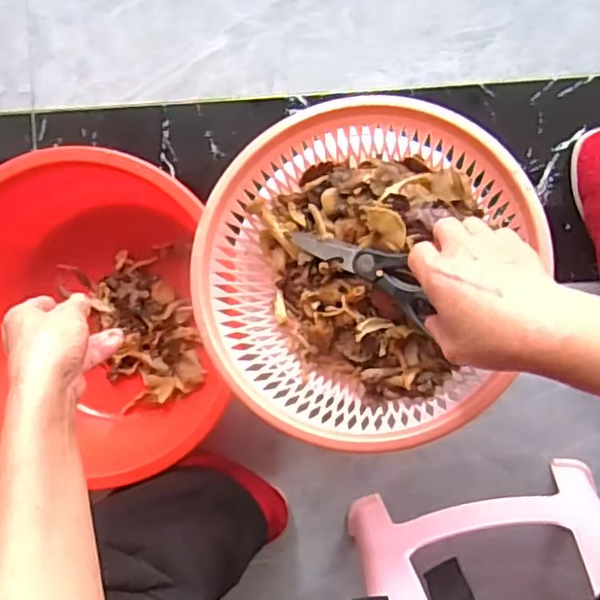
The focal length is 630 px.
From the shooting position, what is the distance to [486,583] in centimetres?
83.6

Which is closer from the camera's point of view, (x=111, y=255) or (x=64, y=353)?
(x=64, y=353)

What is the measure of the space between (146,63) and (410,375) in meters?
0.54

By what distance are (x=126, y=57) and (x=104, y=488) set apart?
1.750 ft

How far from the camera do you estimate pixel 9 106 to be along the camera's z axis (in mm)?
831

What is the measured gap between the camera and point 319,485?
81.3 centimetres

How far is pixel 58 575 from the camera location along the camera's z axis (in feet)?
1.20

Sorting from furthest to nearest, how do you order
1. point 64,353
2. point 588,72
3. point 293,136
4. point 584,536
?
point 588,72, point 584,536, point 293,136, point 64,353

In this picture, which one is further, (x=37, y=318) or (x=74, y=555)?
(x=37, y=318)

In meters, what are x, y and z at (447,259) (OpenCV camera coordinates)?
(0.095, -0.026, 0.407)

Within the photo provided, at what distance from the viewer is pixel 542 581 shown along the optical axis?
2.585 feet

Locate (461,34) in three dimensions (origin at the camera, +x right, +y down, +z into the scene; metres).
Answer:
(0.196, -0.323, 0.763)

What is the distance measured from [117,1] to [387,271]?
1.776ft

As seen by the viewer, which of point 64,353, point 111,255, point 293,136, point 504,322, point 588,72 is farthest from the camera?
point 111,255

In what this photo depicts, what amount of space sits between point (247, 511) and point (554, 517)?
327mm

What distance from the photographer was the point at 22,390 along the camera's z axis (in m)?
0.40

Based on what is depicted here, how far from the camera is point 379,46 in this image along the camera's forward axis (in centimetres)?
76.6

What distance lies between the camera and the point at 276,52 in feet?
2.57

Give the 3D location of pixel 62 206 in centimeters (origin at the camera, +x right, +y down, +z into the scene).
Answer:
(-29.0, -11.5, 76.8)

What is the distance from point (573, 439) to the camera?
779mm

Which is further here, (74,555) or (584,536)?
(584,536)

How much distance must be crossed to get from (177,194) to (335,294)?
0.23 metres

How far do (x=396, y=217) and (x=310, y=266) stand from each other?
9.2 centimetres
